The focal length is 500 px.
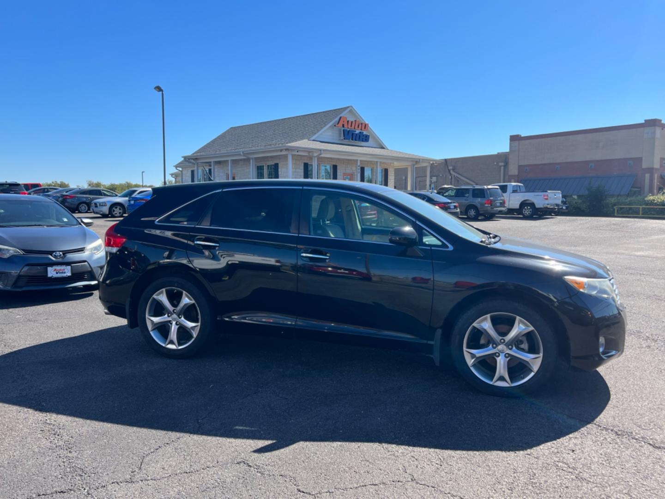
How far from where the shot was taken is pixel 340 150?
26.0 meters

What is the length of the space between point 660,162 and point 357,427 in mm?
43490

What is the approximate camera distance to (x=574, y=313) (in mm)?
3758

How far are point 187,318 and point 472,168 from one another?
46550mm

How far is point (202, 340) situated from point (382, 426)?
2.01 meters

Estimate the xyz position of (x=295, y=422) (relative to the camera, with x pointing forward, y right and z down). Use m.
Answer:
(3.52, -0.26, 1.22)

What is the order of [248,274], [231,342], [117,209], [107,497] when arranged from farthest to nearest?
[117,209]
[231,342]
[248,274]
[107,497]

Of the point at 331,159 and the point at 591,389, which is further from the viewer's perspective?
the point at 331,159

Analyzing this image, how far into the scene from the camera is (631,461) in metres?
2.98

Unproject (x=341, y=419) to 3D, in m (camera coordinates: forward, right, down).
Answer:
(3.55, 0.06, 1.22)

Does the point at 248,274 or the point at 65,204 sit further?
the point at 65,204

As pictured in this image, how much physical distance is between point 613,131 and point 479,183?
40.2 ft

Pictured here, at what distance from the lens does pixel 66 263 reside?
277 inches

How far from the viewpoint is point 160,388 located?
408 centimetres

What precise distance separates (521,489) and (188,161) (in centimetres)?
3177

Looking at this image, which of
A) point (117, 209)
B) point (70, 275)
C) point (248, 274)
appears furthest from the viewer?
point (117, 209)

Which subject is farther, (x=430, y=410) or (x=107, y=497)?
(x=430, y=410)

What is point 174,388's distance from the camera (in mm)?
4078

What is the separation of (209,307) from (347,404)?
1.65 m

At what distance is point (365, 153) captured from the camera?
2733 cm

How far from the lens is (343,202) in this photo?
4535 mm

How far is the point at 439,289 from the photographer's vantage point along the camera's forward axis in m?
3.98

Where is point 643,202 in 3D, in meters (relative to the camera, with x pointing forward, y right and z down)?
(30.36, 19.02, -2.90)
